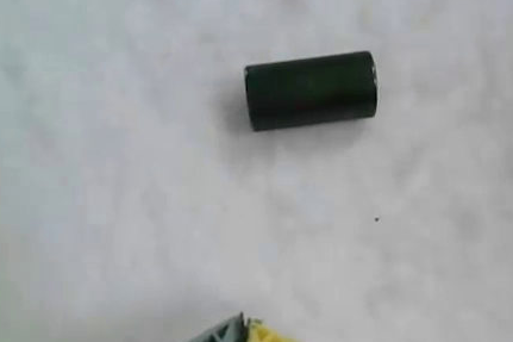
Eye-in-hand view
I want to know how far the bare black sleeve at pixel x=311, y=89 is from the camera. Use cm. ~14.1 cm
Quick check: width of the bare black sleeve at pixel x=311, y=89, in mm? ~17 mm
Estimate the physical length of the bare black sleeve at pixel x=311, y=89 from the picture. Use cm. ~3.4 cm
